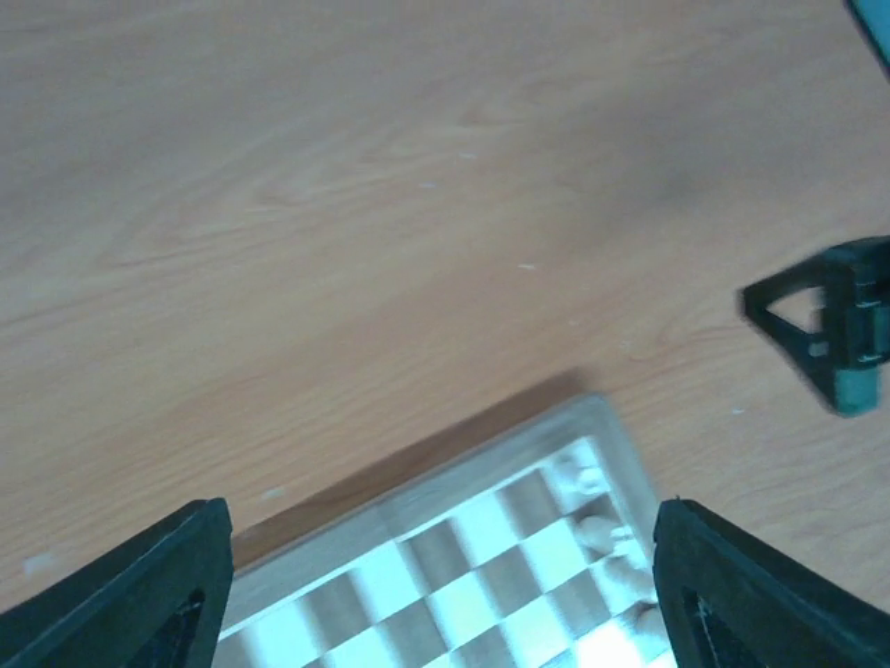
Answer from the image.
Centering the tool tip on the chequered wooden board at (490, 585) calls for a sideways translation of 25 millimeters to the right.
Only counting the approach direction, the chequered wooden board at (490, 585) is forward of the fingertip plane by 136 millimeters.
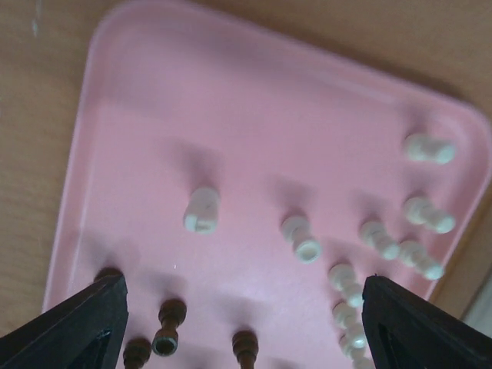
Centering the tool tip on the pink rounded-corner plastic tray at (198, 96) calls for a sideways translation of 25 millimeters to the left.
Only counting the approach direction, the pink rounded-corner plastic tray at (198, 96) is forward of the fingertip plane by 91 millimeters.
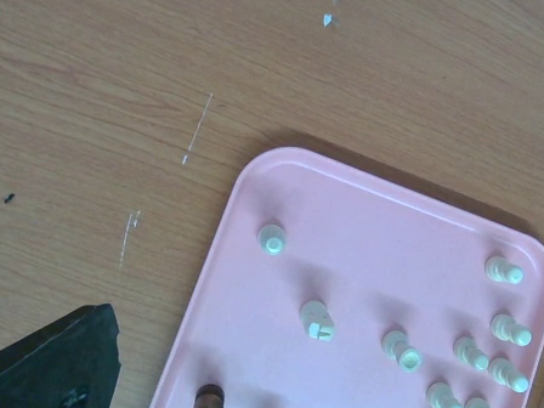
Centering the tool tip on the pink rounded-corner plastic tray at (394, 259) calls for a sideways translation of 36 millimeters to the right.
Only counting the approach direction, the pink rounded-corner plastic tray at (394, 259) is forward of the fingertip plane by 177 millimeters.
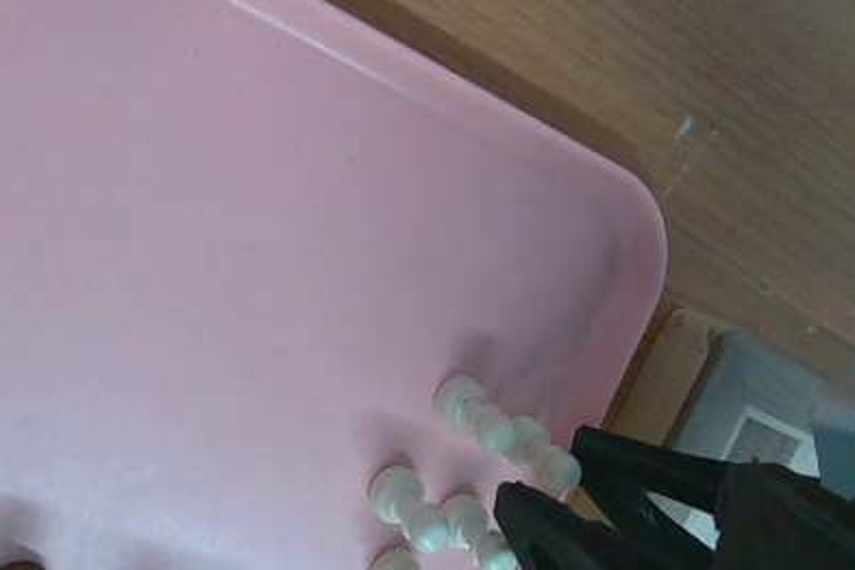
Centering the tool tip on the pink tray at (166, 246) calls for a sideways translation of 39 millimeters to the left.
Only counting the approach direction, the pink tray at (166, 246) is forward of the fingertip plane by 118 millimeters.
